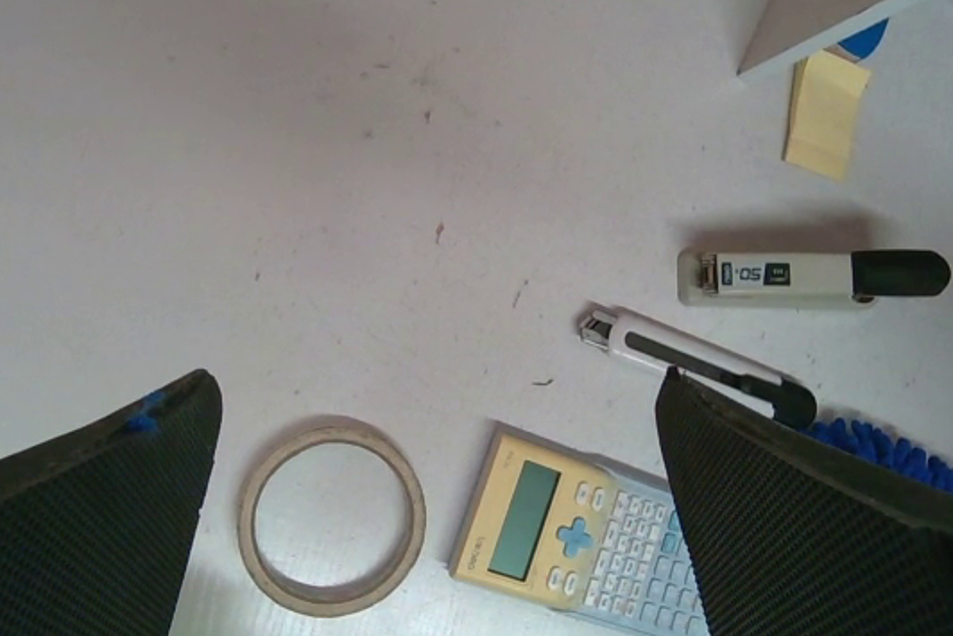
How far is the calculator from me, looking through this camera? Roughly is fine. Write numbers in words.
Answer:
thirty-seven centimetres
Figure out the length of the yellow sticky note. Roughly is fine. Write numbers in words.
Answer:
seven centimetres
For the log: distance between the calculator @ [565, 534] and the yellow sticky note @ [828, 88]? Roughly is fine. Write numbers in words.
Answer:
thirty-three centimetres
